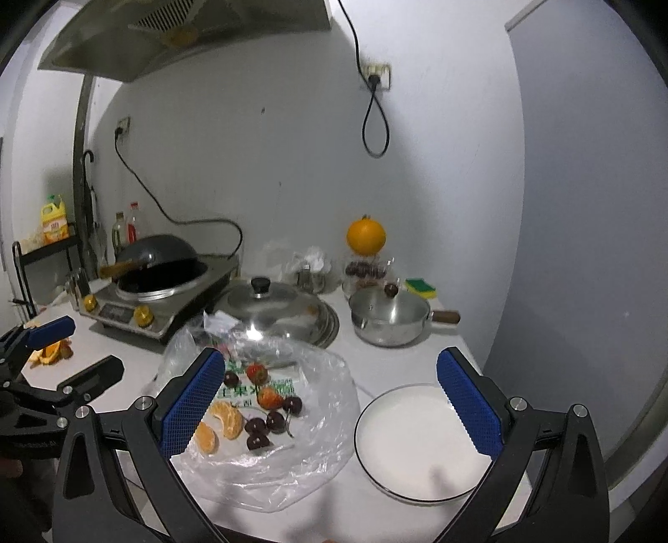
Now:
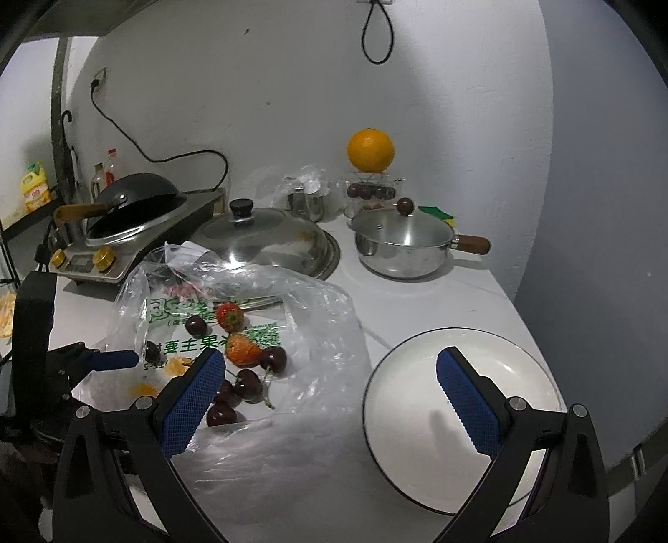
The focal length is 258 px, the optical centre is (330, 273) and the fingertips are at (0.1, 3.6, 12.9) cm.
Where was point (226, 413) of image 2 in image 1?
[262, 439]
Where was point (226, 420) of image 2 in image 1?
[262, 444]
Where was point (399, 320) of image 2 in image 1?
[384, 378]
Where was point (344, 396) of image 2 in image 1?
[342, 428]
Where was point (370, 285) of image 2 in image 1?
[363, 351]
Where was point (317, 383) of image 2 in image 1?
[324, 420]
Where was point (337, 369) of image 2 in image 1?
[337, 411]
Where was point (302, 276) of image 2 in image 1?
[312, 347]
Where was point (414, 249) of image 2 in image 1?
[396, 325]
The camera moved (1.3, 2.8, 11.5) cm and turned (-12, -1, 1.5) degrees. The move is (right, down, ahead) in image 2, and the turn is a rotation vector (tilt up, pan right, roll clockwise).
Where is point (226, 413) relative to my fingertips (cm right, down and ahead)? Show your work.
Same point in image 1: (262, 439)
Lens distortion: significant, but it mostly cancels in the depth
Without the rotation = (262, 439) rotated by (12, 1, -1.5) degrees = (277, 372)
Parallax in x = 277 - 226 = 51 px
Pixels from centre = 277 - 330 = -53 px
Depth = (focal length * move right - pixels from centre * move ahead) / parallax = (258 * 1.3 - (-53) * 11.5) / 51 = (335.4 - (-609.5)) / 51 = 944.9 / 51 = 18.5 cm
Right of the camera ≈ -8.9 cm
Down from the camera ≈ 12.1 cm
From the fingertips = (right, down, depth) - fingertips = (-8.9, 12.1, 18.5) - (0.1, 3.6, 12.9) = (-9.0, 8.5, 5.6) cm
If I closed now, would that point be between the fingertips? no
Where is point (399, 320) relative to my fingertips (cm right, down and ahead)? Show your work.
Same point in image 1: (384, 378)
Lens distortion: too large to triangulate
Depth ≈ 30.4 cm
Right of the camera ≈ 8.5 cm
Down from the camera ≈ 5.8 cm
From the fingertips = (right, down, depth) - fingertips = (8.5, 5.8, 30.4) - (0.1, 3.6, 12.9) = (8.4, 2.2, 17.5) cm
If I closed now, would that point be between the fingertips? no
